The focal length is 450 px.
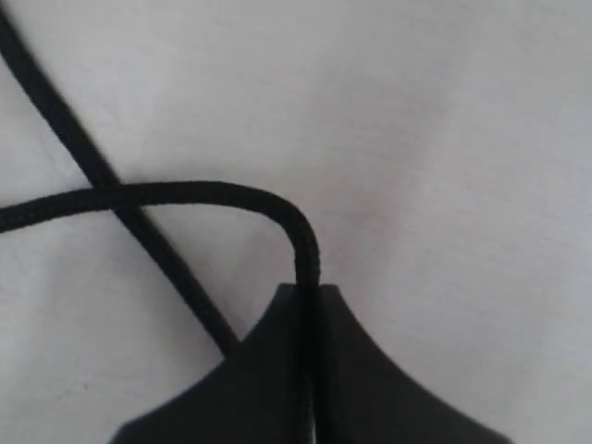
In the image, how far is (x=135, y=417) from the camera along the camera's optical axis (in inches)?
5.76

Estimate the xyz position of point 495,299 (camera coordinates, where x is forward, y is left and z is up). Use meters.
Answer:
(0.172, -0.075, -0.036)

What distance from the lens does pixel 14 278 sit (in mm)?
135

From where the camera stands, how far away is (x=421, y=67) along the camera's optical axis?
158 mm

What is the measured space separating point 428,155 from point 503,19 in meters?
0.06

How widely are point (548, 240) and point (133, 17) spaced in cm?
16.5

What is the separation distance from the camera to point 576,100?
17.3 centimetres

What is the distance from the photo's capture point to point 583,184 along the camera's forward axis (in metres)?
0.18

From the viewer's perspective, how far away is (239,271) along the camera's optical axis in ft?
0.49

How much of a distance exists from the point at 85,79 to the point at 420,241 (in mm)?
121

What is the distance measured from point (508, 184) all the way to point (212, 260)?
0.363ft

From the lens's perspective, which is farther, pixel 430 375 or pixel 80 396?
pixel 430 375

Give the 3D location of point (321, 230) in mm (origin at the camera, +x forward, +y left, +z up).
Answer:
(155, -9, -9)

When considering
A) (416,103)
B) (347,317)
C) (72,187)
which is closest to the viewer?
(347,317)

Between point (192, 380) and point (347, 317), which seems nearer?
point (347, 317)

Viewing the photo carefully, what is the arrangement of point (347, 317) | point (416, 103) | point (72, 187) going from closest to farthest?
point (347, 317) → point (72, 187) → point (416, 103)

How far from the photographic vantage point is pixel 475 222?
0.17 metres

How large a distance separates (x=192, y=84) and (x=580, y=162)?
0.479 ft

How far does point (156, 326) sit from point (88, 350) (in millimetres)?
21

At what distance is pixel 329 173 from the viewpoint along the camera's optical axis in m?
0.15

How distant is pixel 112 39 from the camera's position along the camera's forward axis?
0.14m

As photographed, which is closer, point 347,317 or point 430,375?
point 347,317

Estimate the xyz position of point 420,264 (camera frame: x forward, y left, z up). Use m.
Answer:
(0.164, -0.045, -0.022)
